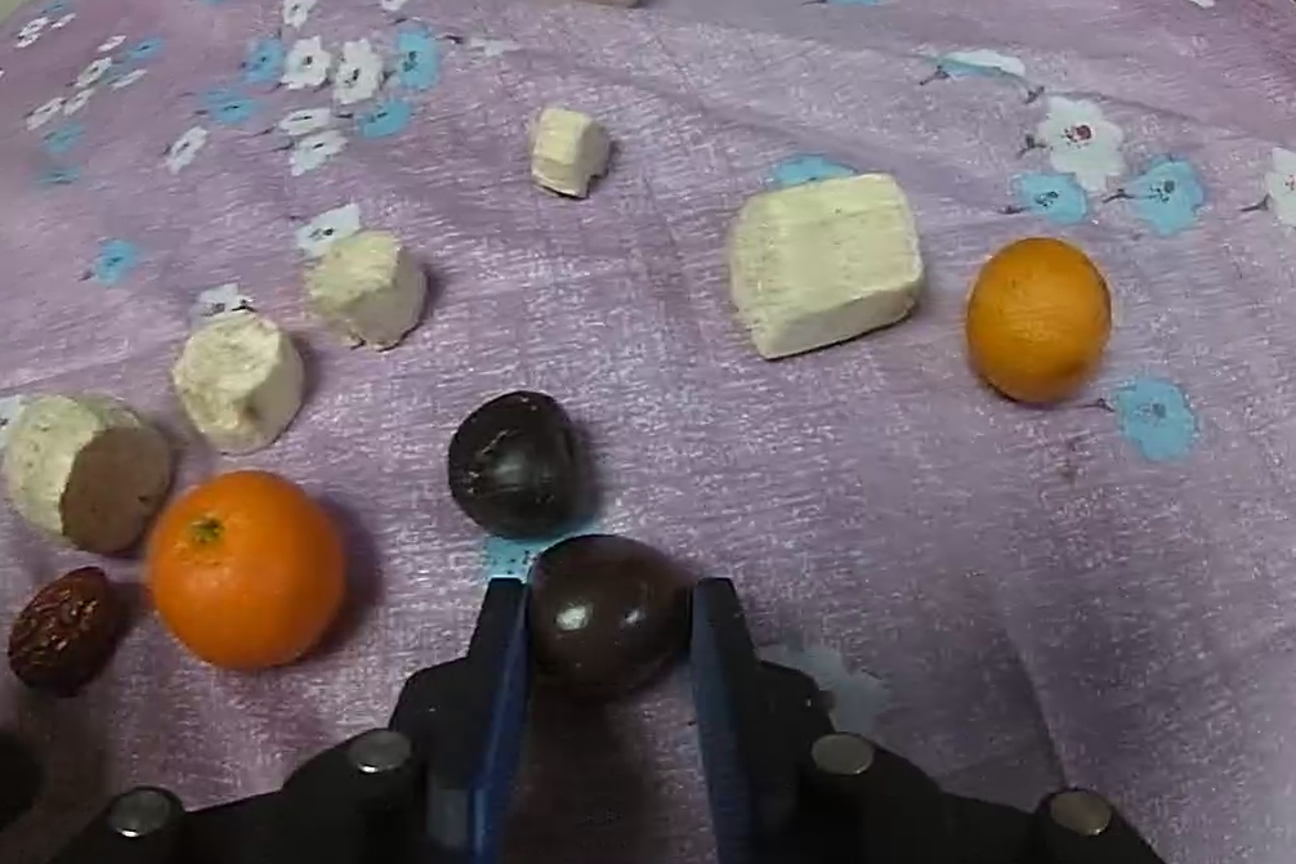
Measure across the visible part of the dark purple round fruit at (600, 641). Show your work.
True size ≈ 2.5 cm
Edges: (590, 700), (619, 535)
Apparent size = sqrt((619 - 590)^2 + (700 - 535)^2) = 168 px
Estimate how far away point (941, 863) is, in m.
0.059
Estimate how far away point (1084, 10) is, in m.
0.215
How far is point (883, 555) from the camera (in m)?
0.124
